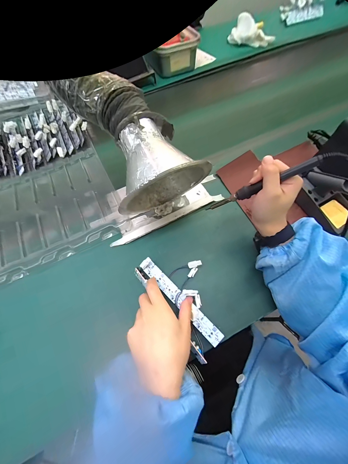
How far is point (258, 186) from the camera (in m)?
0.294
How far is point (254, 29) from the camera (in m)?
0.754
